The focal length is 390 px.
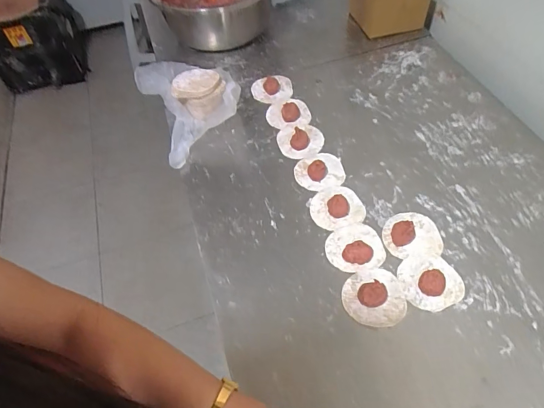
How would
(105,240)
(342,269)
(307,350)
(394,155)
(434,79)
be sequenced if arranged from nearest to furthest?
(307,350), (342,269), (394,155), (434,79), (105,240)

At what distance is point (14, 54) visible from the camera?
2053 millimetres

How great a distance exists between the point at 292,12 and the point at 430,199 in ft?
2.151

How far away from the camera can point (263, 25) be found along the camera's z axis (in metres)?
0.855

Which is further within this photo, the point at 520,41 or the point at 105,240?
the point at 105,240

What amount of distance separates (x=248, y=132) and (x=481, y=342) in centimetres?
50.1

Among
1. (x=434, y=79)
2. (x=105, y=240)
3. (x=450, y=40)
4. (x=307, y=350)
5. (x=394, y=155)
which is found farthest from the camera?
(x=105, y=240)

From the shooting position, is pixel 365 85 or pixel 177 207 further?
pixel 177 207

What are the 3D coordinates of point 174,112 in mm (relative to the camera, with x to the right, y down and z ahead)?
(-184, -173, 736)

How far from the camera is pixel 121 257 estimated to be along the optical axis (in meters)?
1.691

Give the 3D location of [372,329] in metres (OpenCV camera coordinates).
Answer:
(0.130, 0.161, 0.503)

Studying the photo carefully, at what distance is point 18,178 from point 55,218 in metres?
0.335

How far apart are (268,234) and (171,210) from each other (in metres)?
1.243

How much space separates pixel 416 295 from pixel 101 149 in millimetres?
1928

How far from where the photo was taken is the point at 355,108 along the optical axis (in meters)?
0.770

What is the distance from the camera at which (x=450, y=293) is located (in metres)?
0.523

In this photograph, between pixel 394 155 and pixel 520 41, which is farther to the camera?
pixel 520 41

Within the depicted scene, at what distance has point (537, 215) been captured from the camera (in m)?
0.581

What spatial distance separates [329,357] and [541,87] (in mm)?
717

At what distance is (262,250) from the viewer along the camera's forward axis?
0.590m

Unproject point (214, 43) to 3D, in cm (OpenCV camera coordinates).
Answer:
(-13.4, -37.7, 91.7)

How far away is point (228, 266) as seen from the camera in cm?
57.7

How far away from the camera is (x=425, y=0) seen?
0.852 meters
